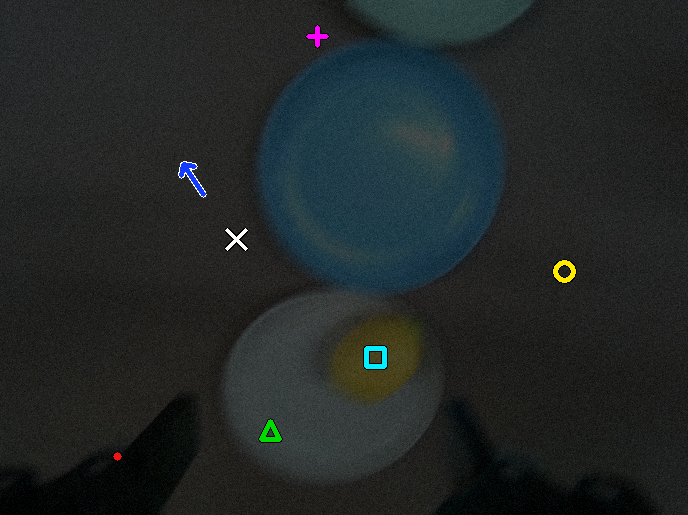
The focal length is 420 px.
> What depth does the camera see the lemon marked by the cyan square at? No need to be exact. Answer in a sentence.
It's about 0.33 meters away.
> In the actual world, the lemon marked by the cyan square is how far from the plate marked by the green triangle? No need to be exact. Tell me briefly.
Somewhere around 0.14 meters.
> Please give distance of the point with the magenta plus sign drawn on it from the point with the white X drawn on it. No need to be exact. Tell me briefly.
~0.18 meters
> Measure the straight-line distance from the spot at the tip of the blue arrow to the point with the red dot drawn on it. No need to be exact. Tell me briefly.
~0.27 meters
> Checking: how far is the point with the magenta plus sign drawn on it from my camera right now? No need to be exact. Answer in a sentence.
I'd estimate 0.32 meters.
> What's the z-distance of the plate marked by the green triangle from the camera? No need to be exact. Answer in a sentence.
It's about 0.39 meters away.
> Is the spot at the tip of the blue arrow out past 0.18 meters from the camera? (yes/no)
yes
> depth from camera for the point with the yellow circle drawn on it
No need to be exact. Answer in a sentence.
It's roughly 0.39 meters from the lens.
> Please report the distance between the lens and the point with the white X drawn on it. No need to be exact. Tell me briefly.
Close to 0.35 meters.
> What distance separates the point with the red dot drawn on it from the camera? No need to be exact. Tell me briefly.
Approximately 0.11 meters.
